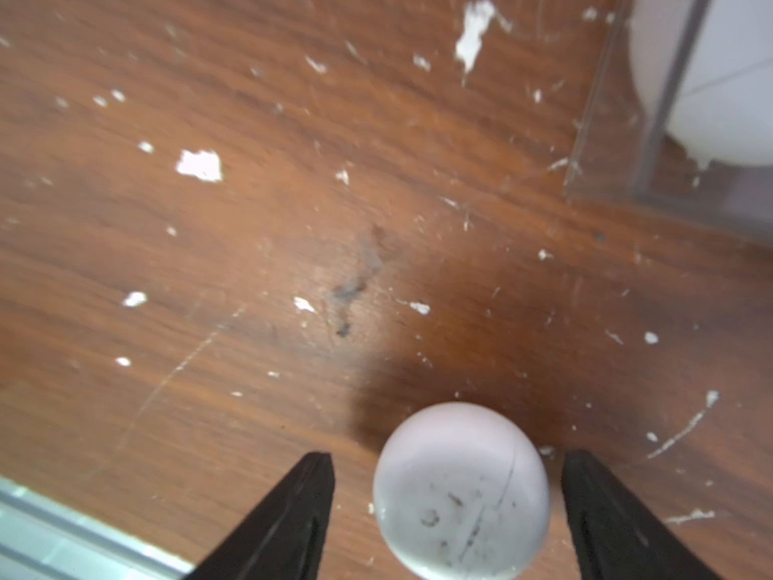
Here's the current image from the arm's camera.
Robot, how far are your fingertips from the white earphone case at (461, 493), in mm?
Roughly 12 mm
